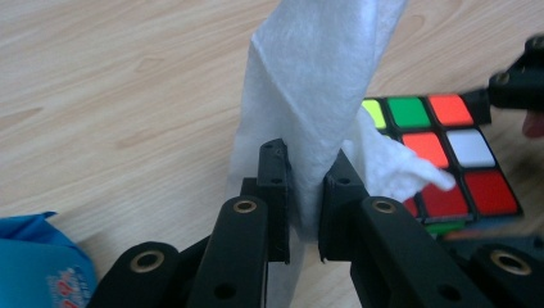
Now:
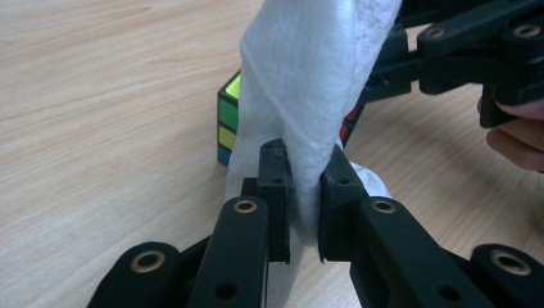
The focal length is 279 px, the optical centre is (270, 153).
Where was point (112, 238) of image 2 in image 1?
hidden
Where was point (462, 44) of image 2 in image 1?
moved
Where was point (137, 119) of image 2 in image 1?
hidden
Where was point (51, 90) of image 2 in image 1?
[199, 103]
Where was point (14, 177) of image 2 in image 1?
[183, 183]
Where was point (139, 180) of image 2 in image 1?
hidden
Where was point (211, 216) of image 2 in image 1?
hidden
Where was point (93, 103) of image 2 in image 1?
[234, 114]
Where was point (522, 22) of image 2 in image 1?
moved
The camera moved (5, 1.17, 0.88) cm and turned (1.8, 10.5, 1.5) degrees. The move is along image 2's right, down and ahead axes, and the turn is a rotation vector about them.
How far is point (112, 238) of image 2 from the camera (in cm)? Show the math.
In image 1: hidden, so can't triangulate
Depth by eye ≈ 13.0 cm
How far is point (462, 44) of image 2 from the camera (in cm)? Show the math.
In image 1: it moved, so can't triangulate
Depth by eye ≈ 8.1 cm
